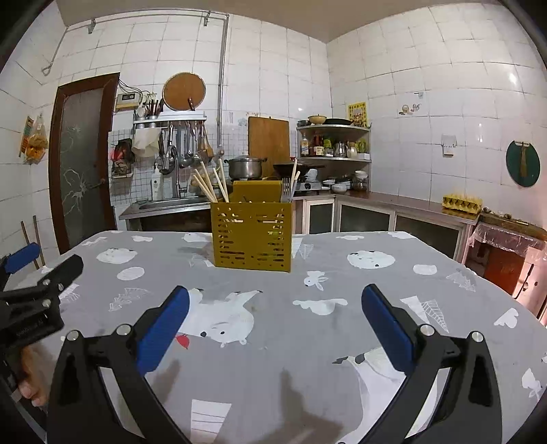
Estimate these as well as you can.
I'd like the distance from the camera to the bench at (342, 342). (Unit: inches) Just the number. 8.1
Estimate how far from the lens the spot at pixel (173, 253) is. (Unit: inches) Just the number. 17.9
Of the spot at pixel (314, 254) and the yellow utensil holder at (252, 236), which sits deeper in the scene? spot at pixel (314, 254)
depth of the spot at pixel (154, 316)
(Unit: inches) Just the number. 2.9
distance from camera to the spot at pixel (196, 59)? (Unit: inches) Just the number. 52.6
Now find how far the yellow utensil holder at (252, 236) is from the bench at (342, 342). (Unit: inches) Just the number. 9.5
